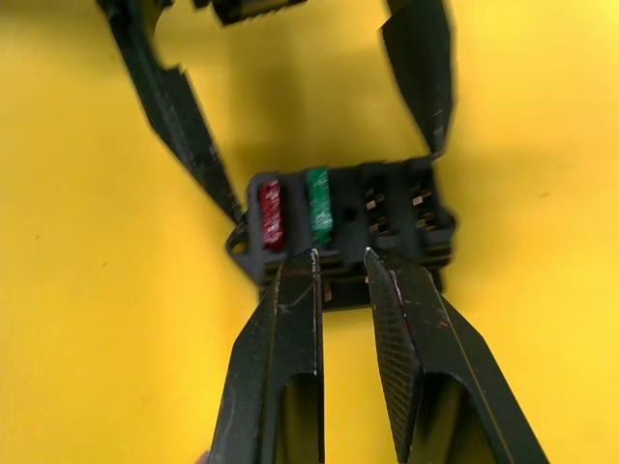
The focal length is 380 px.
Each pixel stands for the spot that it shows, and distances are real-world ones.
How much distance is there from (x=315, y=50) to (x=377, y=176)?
7.9 cm

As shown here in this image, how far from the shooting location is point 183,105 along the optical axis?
0.389 feet

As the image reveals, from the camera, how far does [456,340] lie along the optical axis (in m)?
0.06

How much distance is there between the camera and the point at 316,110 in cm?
16.8

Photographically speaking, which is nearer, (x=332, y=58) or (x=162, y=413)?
(x=162, y=413)

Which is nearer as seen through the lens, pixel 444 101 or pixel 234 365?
pixel 234 365

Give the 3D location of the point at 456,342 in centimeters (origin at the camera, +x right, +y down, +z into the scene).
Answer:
(2.4, 1.9, 6.3)

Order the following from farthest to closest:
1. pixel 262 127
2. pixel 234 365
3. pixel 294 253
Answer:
pixel 262 127
pixel 294 253
pixel 234 365

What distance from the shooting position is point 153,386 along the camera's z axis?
0.438ft

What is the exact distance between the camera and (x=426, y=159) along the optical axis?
0.13m

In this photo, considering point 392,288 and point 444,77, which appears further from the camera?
point 444,77

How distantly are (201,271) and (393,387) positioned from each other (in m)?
0.10

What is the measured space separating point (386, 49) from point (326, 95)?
0.03 meters

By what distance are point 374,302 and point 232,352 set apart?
0.116ft

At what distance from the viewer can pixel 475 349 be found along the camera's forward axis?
6.3cm

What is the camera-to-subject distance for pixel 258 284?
0.13m

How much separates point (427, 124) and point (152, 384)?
138 millimetres

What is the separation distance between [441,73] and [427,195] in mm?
44

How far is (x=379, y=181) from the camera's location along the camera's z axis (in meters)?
0.14

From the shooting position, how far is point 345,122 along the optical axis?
16.5cm

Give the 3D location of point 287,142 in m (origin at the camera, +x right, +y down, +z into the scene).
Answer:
(-0.010, -0.038, 0.165)

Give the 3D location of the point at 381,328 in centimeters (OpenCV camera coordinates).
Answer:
(1.5, 2.1, 7.9)

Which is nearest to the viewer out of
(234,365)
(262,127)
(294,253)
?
(234,365)
